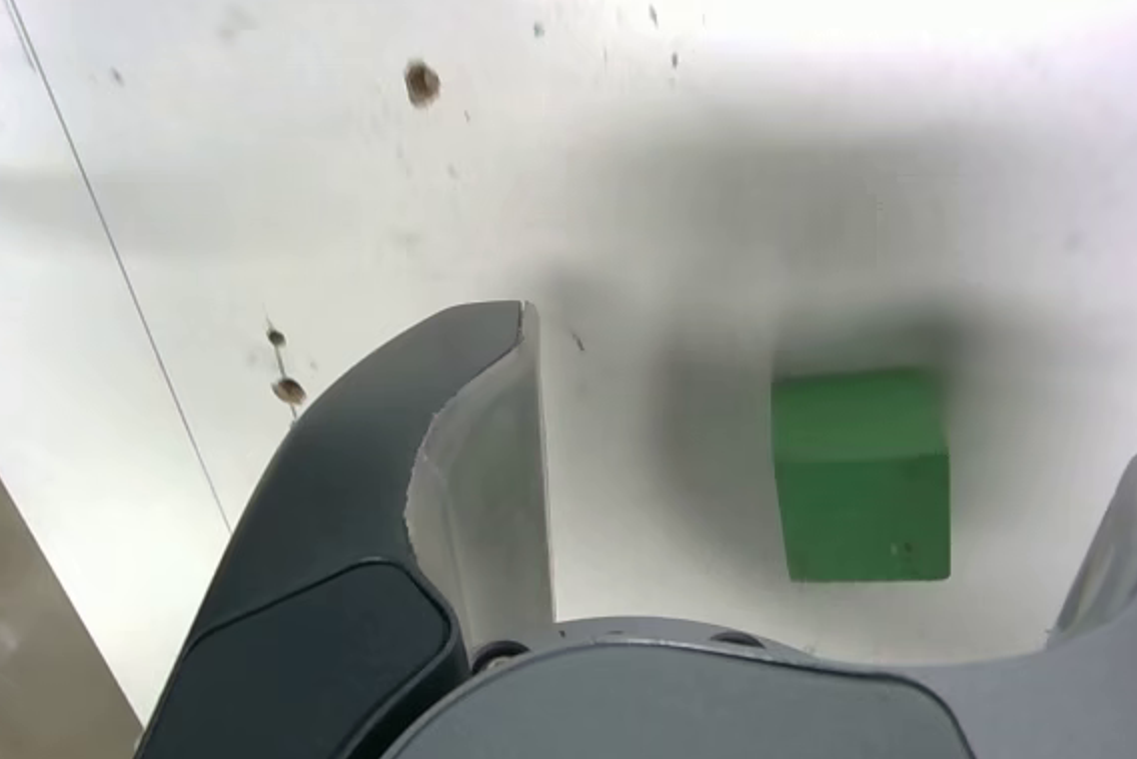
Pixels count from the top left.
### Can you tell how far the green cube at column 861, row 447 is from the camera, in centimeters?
18.7 centimeters

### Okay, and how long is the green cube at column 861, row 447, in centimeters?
5.6 centimeters

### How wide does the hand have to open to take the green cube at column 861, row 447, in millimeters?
38 millimeters

